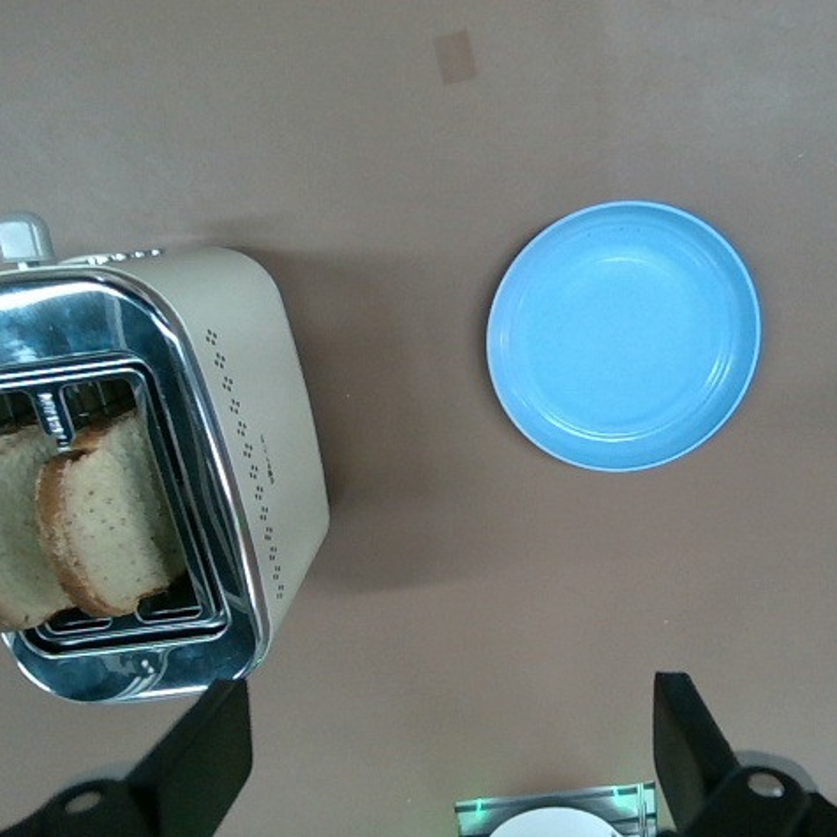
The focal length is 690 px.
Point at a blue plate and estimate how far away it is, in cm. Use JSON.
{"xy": [624, 333], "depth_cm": 50.9}
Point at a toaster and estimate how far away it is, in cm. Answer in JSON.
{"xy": [182, 339], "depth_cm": 33.7}
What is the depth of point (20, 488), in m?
0.350
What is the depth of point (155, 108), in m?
0.463
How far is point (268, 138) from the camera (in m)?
0.470
